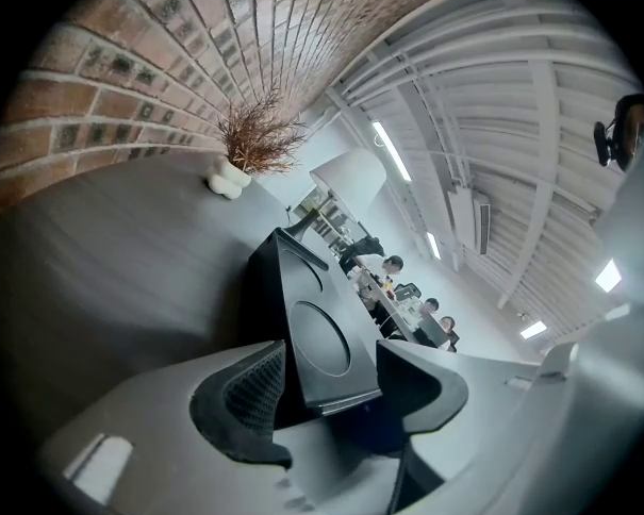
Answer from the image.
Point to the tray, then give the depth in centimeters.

317,334, 15 centimetres

